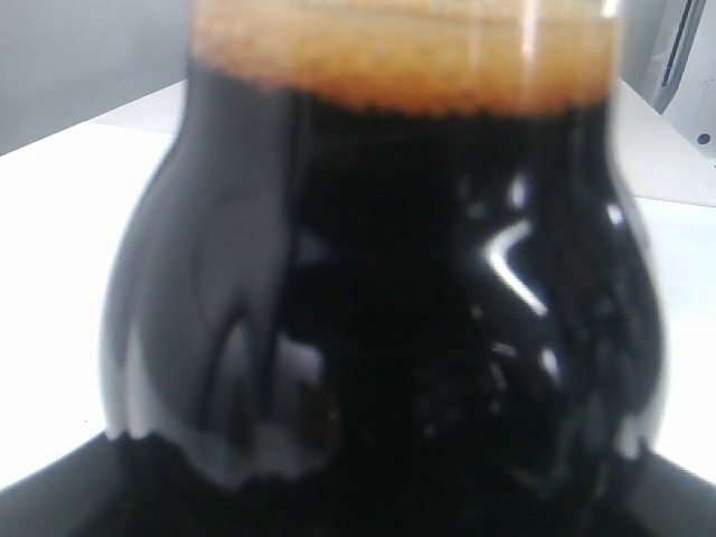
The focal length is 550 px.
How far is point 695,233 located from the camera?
0.449m

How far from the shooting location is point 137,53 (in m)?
1.102

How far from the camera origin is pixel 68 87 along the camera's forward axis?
1.024m

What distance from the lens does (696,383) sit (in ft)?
0.958

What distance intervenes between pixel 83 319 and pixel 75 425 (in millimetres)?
83

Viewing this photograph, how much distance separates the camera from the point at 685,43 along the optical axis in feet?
4.348

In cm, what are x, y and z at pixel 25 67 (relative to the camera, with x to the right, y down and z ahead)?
(-57.0, -30.3, 95.7)

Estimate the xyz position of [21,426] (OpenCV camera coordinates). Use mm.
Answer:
(-147, 81, 245)

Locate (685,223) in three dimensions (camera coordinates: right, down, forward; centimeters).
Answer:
(27.4, -1.7, 46.3)

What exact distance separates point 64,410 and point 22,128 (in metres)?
0.910

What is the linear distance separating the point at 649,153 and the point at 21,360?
622 mm

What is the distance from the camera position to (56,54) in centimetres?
98.8

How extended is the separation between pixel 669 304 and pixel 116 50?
105.0 centimetres

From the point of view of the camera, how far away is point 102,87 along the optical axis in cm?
107.1

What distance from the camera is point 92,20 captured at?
1016 millimetres

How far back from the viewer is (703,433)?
0.259 metres
